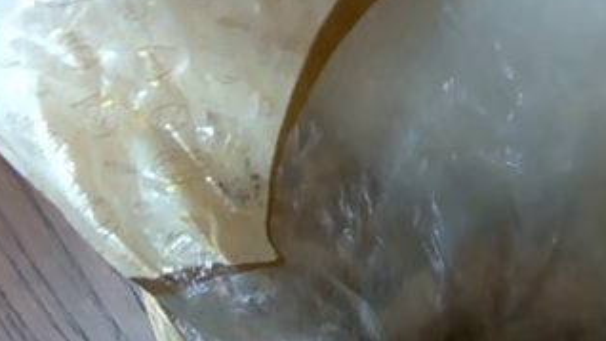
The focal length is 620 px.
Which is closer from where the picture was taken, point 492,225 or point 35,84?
point 492,225

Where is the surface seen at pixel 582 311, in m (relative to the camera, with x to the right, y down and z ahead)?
(0.051, 0.026, 0.106)

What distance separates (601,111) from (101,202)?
0.333ft

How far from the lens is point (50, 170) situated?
5.51 inches

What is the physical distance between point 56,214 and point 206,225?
38 millimetres

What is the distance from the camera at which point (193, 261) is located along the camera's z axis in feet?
0.429

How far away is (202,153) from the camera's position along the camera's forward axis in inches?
5.08

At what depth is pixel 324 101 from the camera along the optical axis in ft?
0.398

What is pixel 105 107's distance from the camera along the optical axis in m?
0.133

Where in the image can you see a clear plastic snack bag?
(515, 111)

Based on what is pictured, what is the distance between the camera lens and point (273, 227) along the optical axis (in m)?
0.125

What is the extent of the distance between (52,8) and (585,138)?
0.353ft

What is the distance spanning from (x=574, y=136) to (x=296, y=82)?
54 millimetres

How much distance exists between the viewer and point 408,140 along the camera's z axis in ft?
0.378

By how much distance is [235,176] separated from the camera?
12.8cm

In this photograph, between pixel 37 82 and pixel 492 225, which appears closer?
pixel 492 225

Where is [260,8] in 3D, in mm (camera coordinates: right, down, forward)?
(-8, -32, 124)
